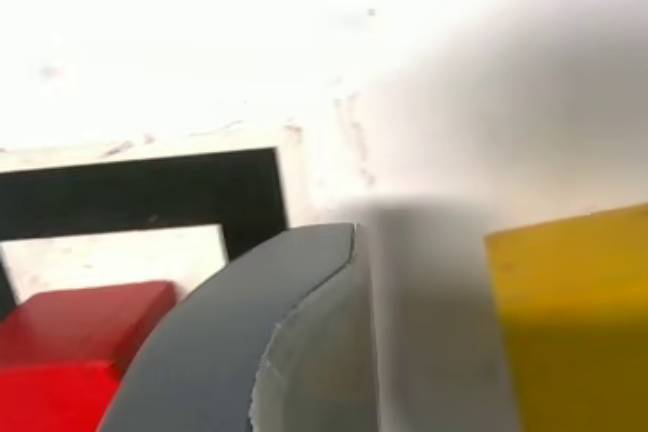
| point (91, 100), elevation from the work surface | 0.0 cm. |
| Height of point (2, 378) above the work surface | 4.0 cm. |
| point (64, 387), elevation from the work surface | 4.0 cm. |
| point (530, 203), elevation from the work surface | 0.0 cm. |
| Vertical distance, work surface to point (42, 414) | 4.0 cm. |
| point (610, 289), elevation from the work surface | 4.0 cm. |
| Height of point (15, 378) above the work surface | 4.0 cm. |
